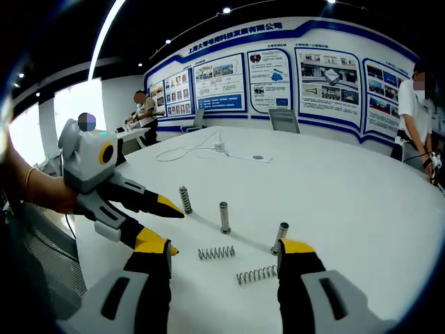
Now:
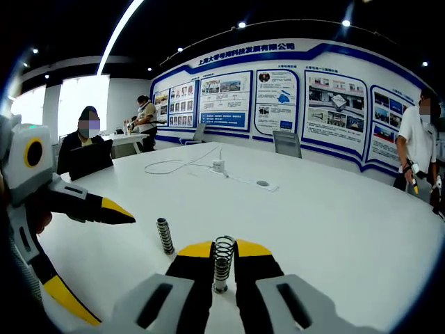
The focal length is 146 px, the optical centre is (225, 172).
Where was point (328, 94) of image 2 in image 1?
[320, 70]
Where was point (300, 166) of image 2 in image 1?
[294, 140]
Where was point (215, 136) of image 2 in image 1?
[215, 120]
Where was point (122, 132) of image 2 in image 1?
[122, 130]
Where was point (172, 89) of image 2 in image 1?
[165, 80]
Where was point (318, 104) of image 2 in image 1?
[312, 80]
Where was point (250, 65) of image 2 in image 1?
[240, 47]
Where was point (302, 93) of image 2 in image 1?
[294, 70]
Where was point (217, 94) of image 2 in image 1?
[211, 79]
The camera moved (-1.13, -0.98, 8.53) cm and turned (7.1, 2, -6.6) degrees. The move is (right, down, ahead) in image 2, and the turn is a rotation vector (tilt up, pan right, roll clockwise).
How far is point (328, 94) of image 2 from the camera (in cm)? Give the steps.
Same point in image 1: (320, 70)
Lens distortion: too large to triangulate
Depth by eye ≈ 139.7 cm
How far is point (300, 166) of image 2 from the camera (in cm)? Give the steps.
Same point in image 1: (294, 140)
Lens distortion: too large to triangulate
Depth by eye ≈ 69.8 cm
